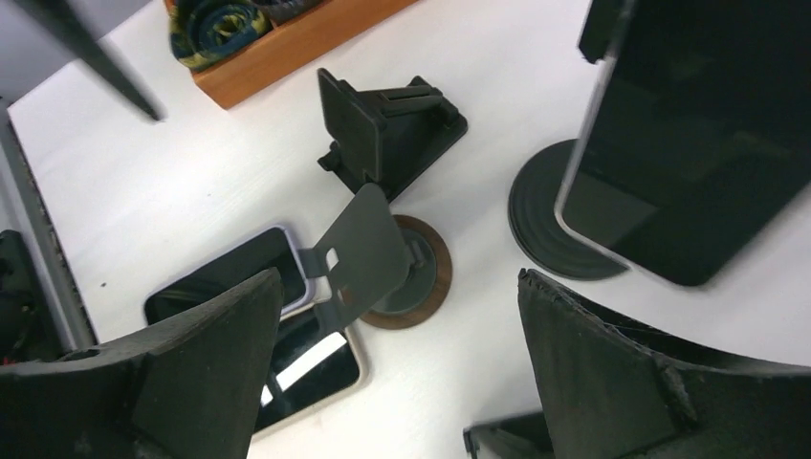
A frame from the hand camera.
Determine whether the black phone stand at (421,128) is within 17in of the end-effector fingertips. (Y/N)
Y

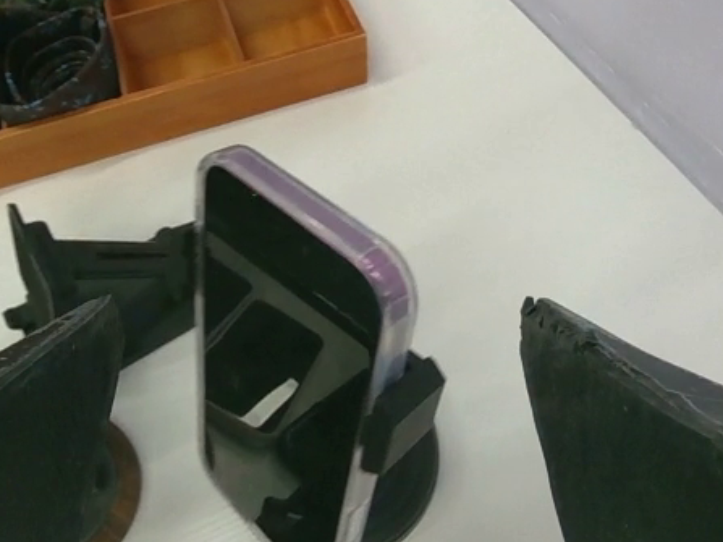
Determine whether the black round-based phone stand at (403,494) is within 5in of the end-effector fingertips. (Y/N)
N

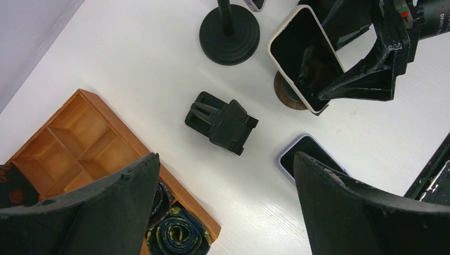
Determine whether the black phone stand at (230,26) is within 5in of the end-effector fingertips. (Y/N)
N

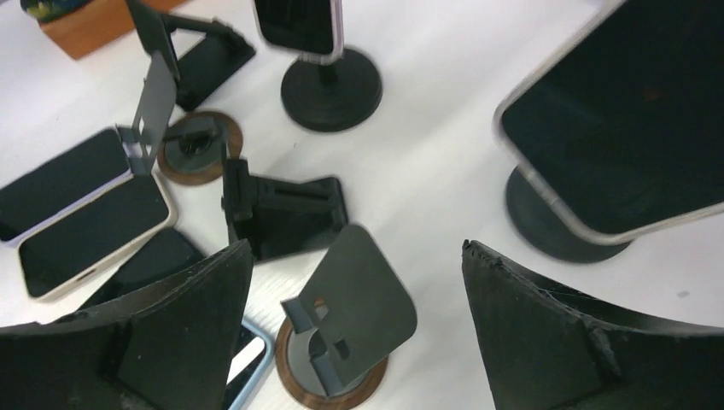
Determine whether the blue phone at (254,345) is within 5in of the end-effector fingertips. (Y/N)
N

